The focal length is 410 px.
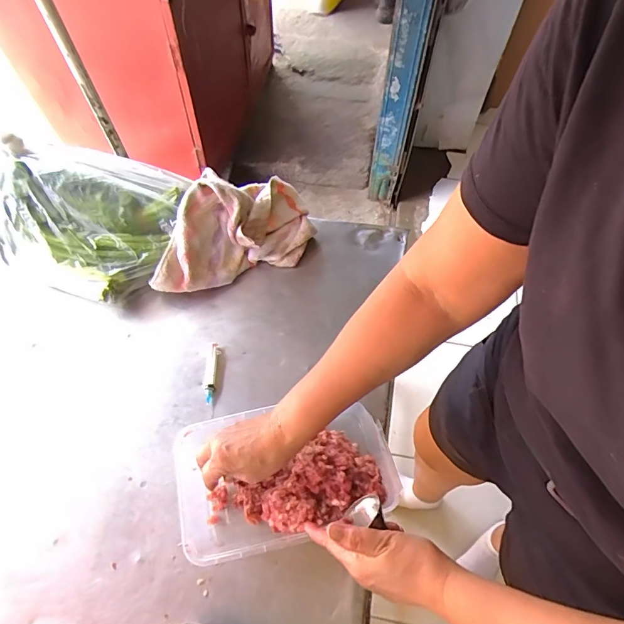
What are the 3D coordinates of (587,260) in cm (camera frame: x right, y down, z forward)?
(13.8, -2.6, 20.6)

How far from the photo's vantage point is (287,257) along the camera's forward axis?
2.350 ft

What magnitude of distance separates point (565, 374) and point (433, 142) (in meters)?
1.771

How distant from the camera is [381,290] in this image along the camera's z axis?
0.404 meters

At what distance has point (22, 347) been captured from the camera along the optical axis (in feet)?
2.144

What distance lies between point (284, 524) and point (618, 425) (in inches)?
15.29

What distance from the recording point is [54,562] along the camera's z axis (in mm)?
522

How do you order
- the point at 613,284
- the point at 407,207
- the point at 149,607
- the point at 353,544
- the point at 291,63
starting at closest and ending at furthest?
the point at 613,284
the point at 353,544
the point at 149,607
the point at 407,207
the point at 291,63

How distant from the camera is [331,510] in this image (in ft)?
1.628

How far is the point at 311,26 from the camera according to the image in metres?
2.253

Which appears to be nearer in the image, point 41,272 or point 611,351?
point 611,351

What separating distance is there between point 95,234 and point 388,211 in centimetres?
125.6

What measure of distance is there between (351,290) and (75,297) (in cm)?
44.4

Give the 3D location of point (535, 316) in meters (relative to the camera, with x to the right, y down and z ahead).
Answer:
(0.132, 0.002, 0.243)

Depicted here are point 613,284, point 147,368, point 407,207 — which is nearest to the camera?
point 613,284

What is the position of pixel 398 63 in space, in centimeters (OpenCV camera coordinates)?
(25.2, -72.1, 119.3)

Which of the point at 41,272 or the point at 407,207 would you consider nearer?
the point at 41,272

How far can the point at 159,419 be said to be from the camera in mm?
602

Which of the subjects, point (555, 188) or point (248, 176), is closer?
point (555, 188)

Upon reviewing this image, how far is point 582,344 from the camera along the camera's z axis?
21.9 centimetres

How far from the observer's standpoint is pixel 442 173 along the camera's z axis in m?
1.902

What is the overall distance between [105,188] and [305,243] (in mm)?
335

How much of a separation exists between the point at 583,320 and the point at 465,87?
1.736 metres
